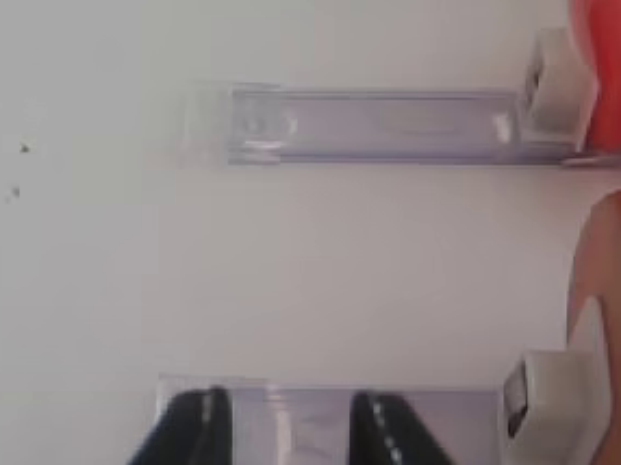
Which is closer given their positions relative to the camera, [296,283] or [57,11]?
[296,283]

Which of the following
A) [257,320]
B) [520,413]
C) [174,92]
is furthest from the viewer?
[174,92]

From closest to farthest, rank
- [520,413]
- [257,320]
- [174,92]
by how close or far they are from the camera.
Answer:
[520,413], [257,320], [174,92]

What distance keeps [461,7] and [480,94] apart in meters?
0.046

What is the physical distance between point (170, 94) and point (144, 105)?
0.034 feet

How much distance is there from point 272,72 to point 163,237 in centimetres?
8.2

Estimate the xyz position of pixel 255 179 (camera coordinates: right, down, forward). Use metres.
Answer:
(-0.019, -0.018, 0.365)

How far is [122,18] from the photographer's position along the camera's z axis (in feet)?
1.359

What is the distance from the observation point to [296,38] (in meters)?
0.404

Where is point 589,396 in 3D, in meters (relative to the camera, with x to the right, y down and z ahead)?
(0.065, 0.038, 0.254)

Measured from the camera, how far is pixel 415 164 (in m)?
0.365

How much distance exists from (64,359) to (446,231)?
128 millimetres

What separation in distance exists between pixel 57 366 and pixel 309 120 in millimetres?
123

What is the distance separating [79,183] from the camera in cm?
36.6

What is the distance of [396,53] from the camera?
39.7 cm

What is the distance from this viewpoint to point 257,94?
387 mm

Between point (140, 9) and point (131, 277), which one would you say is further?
point (140, 9)

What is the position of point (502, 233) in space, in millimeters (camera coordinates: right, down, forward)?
(62, 0, 347)

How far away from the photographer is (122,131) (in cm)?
37.9

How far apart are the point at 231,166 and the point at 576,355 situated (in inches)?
5.89

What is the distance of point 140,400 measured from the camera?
0.319 meters

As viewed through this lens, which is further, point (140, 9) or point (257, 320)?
point (140, 9)

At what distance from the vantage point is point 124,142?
37.6cm
